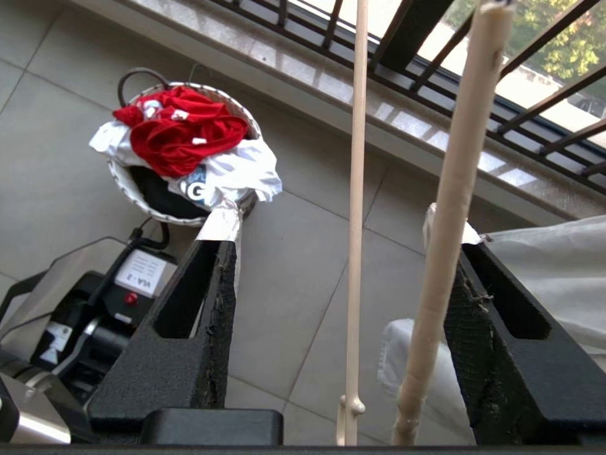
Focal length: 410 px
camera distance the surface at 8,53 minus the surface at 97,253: 0.27 m
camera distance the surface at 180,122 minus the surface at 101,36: -0.42 m
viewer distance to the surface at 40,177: 1.29 m
